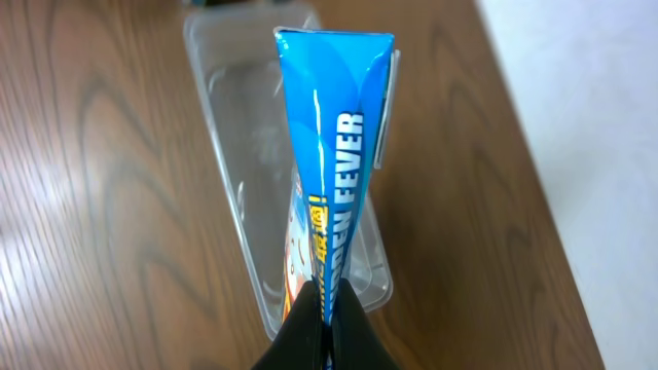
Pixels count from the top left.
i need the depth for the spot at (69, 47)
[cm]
35.9
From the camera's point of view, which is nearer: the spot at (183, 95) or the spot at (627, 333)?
spot at (183, 95)
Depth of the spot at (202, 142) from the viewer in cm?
38.9
